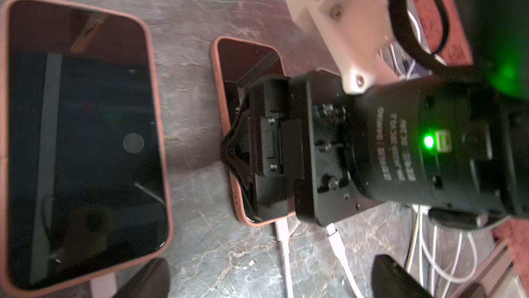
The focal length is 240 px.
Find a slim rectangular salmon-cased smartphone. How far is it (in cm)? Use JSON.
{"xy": [85, 210], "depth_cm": 13.0}
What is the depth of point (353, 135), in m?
0.12
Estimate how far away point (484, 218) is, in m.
0.09
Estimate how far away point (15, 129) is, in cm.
12.3
